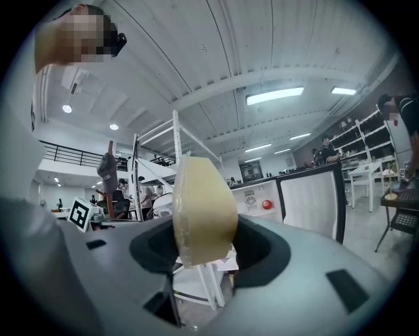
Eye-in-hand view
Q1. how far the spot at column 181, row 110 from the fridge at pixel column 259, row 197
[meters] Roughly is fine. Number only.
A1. 2.1

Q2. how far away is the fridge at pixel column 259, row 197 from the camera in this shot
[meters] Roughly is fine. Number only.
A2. 0.8

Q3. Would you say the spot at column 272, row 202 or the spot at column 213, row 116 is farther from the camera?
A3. spot at column 213, row 116

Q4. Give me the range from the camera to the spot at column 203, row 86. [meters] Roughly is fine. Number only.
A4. 1.4

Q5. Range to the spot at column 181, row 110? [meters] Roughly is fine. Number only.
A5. 1.9

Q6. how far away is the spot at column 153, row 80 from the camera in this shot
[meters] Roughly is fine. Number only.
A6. 1.1

